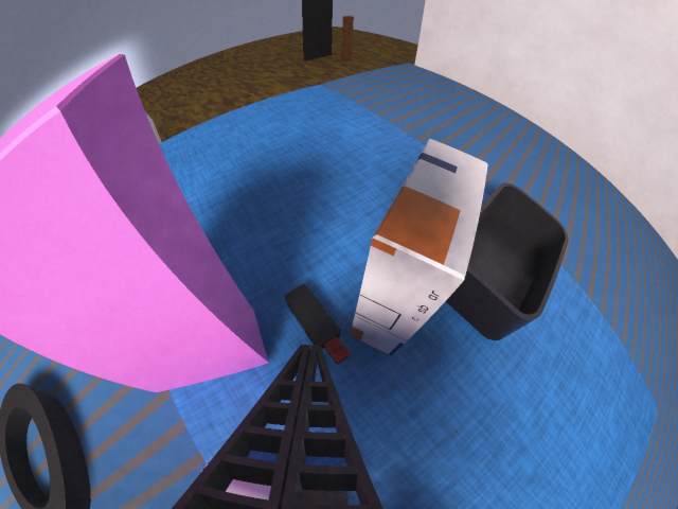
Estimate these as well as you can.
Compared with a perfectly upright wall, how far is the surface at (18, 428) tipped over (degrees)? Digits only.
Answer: 0
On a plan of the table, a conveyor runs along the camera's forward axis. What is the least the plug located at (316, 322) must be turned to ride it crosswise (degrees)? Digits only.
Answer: 54
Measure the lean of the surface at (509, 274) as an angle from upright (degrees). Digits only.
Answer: 90
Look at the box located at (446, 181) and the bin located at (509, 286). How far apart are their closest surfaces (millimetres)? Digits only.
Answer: 4
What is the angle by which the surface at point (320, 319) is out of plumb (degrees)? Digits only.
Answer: 90
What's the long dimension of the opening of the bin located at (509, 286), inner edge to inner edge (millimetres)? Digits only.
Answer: 92
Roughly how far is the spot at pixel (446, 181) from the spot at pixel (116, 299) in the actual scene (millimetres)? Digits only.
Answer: 96
